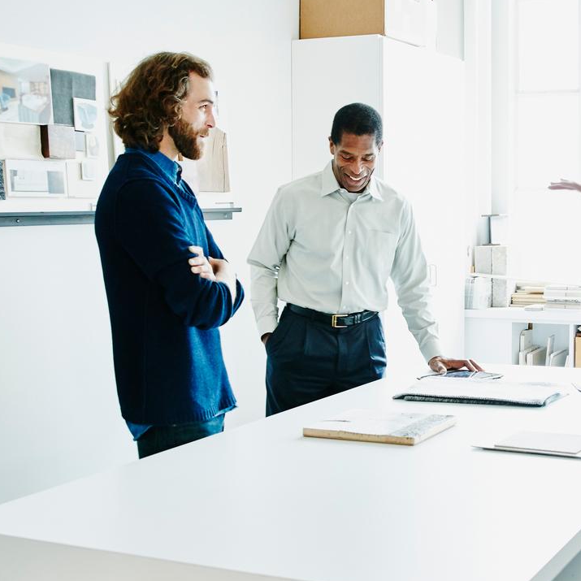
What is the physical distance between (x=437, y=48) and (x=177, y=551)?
4.97 metres

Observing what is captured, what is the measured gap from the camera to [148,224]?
253 centimetres

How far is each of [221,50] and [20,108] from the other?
4.24ft

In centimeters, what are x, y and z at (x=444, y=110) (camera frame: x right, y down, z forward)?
(81, -95, 564)

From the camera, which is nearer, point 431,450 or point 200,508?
point 200,508

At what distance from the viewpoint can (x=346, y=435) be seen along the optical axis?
2451mm

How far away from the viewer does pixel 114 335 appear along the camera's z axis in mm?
2651

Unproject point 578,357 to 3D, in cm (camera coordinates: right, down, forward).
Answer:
(151, 35, 554)

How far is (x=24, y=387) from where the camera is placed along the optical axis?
368cm

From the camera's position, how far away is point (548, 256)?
6.43 meters

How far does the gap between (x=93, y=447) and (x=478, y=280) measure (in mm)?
2716

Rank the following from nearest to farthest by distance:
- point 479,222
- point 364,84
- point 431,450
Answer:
point 431,450 → point 364,84 → point 479,222

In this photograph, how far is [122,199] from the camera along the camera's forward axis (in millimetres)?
2556

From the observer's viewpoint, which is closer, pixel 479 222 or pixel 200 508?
pixel 200 508

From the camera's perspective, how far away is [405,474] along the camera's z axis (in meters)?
2.14

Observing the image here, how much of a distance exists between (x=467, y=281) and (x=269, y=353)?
274cm

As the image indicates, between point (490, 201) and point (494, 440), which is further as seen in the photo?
point (490, 201)

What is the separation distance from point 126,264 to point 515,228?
430 cm

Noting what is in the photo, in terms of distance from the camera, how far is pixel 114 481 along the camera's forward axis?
2158mm

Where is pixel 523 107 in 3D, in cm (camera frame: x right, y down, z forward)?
(142, -111, 647)

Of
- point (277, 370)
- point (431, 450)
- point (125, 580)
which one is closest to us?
point (125, 580)

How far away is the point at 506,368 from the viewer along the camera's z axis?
11.6 ft

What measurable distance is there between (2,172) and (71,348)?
683 mm
